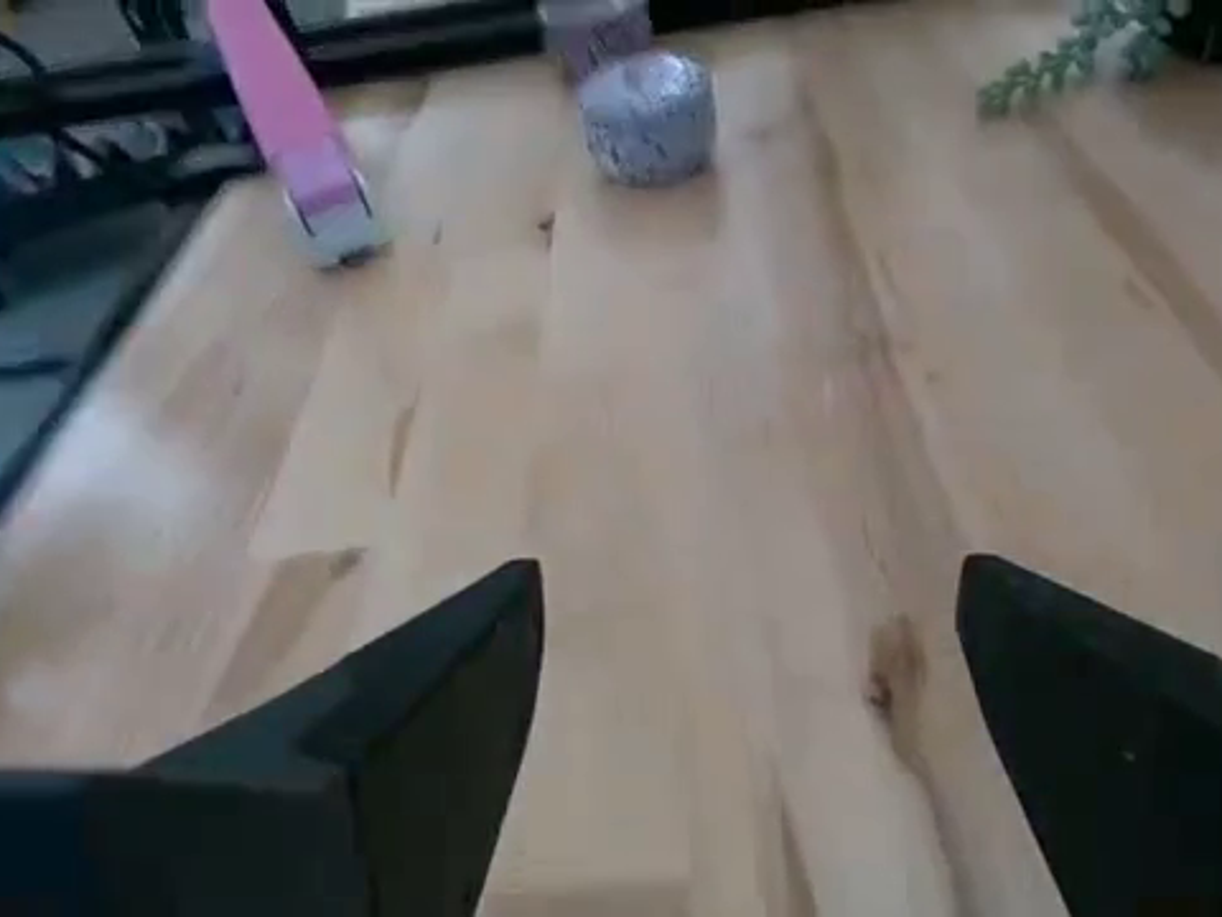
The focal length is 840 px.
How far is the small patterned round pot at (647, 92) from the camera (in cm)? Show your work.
Real size ≈ 5.8 cm
Edges: (581, 118), (714, 118)
Apparent size = 714 − 581 = 133 px
Distance = focal length × real size ÷ apparent size = 840 × 5.8 ÷ 133 = 36.6 cm
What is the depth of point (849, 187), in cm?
35.9
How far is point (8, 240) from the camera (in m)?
1.864
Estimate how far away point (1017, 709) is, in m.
0.093
